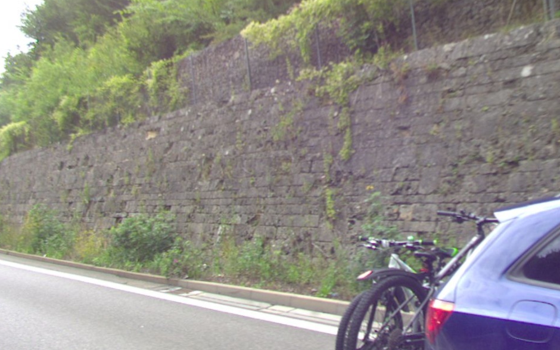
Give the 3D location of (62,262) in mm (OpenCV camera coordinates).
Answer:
(-5845, 2340, 17322)

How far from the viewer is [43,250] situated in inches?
750

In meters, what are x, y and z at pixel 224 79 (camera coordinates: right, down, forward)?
(-1.32, -2.32, 15.34)

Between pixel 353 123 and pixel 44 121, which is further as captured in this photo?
pixel 44 121

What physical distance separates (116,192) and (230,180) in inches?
232

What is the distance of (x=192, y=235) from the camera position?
1348 centimetres

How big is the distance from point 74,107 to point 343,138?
15.8 metres

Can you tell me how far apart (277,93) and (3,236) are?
14038 millimetres

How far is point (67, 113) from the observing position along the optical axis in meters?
23.8

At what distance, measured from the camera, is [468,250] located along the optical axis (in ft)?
8.41

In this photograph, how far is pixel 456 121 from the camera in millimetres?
8504

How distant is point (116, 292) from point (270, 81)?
5.63 m

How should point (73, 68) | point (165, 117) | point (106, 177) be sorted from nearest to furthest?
point (165, 117)
point (106, 177)
point (73, 68)

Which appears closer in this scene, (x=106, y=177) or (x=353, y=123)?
(x=353, y=123)

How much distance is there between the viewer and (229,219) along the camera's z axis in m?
12.4

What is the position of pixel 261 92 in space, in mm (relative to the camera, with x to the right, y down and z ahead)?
(-363, -1780, 13439)

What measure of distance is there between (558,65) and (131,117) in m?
14.4

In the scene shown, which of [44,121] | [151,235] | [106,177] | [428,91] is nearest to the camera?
[428,91]

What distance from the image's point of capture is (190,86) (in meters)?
17.7

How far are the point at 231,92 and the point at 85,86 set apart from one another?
33.3 feet

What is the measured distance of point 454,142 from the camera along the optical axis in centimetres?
841

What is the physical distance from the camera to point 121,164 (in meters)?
17.9

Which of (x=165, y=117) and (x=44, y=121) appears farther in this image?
(x=44, y=121)
